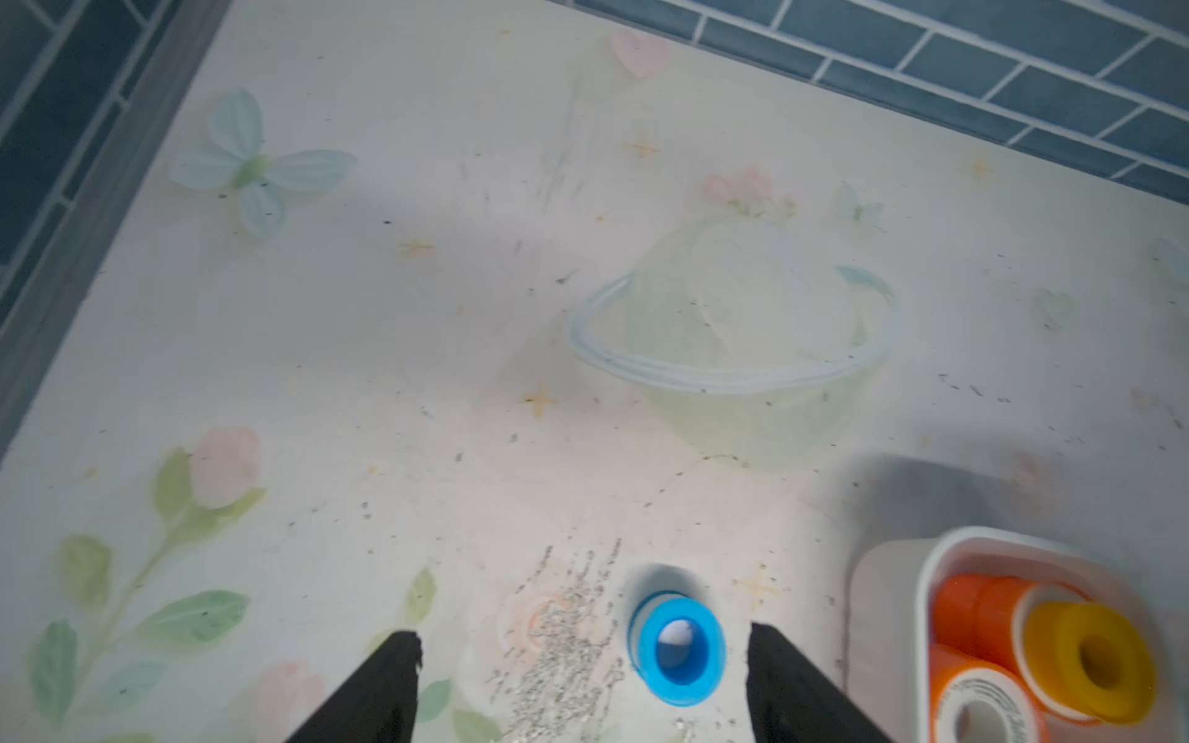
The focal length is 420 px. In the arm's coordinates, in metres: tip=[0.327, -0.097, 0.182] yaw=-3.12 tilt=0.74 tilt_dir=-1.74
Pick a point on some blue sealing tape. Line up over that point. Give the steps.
Blue sealing tape: at (675, 649)
Spot straight below the gripper: (533, 557)
Gap right in the picture ≈ 0.091 m
Gap up in the picture ≈ -0.052 m
Picture right, in the arm's axes = (cos(yaw), sin(yaw)) = (cos(-3.12), sin(-3.12)) = (-1.000, -0.022)
Picture up, in the arm's axes = (-sin(yaw), cos(yaw)) = (0.022, -1.000)
Move = gap right * picture right + gap up * picture up = 0.091 * (-1.000, -0.022) + (-0.052) * (0.022, -1.000) = (-0.092, 0.050) m
Target = tip + move = (0.327, -0.097) + (-0.092, 0.050) = (0.235, -0.047) m
Distance to move = sqrt((-0.092)^2 + 0.050^2) = 0.105 m
Lined up before moving (within 0.02 m)? 0.105 >= 0.02, so no
